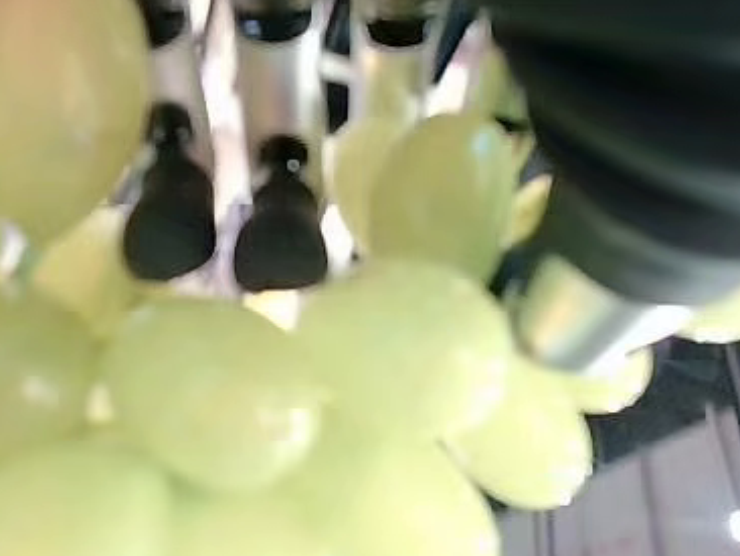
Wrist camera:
Okay, point <79, 371> versus point <261, 288>: which one's closer to the camera? Reply in plain English. Point <79, 371> is in front.
From this vantage point, how far off is point <65, 61>? No need to be exact. Reply in plain English. 7 cm, roughly.
I'd like the distance from the camera to point <522, 156>. No need to be exact. Reply in plain English. The camera is 10 cm from point <522, 156>.
Point <423, 29> — depth? No need to be exact. Reply in plain English. That's 12 cm.
Distance from point <470, 166> to point <470, 435>? No need to be exact. Reply in plain English. Roughly 4 cm in a straight line.
distance from camera to point <470, 435>? No need to be exact. Reply in plain English. That's 9 cm.
What is the distance between the camera and point <470, 166>? No need to be exact. Reply in plain English. 10 cm.
